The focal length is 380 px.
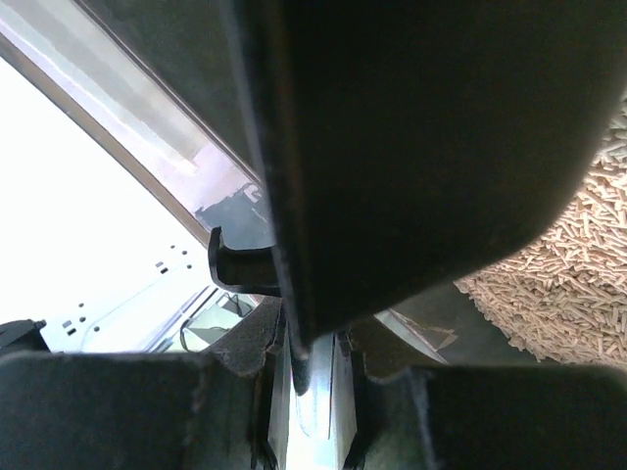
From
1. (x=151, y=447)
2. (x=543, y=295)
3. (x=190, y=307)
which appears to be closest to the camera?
(x=151, y=447)

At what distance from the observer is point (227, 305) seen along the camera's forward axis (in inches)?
36.60

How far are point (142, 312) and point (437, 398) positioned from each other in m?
0.43

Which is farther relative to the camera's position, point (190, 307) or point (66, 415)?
point (190, 307)

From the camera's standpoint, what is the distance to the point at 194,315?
895 mm

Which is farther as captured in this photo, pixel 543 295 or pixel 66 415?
pixel 543 295

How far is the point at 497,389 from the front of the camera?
0.03m

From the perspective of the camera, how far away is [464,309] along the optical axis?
213 mm

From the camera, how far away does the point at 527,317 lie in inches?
7.65

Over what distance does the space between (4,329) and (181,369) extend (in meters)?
0.46

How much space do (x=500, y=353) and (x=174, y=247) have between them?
0.36 m

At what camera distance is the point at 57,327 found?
1.242 feet

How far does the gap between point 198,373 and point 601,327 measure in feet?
0.62

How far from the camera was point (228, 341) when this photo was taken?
8.4 centimetres

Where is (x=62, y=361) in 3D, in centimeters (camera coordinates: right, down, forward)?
(-2.3, 1.2, 3.5)

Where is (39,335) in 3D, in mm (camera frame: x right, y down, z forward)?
(-273, 99, 374)

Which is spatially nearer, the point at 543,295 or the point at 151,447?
the point at 151,447

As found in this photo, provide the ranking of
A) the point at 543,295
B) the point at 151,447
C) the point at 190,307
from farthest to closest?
the point at 190,307
the point at 543,295
the point at 151,447

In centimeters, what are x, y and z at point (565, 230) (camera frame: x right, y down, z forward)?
(9.2, -0.2, 14.0)

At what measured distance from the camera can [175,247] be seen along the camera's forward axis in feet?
1.47

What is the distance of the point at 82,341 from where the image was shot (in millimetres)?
378

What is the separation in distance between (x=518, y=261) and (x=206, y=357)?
16.6cm
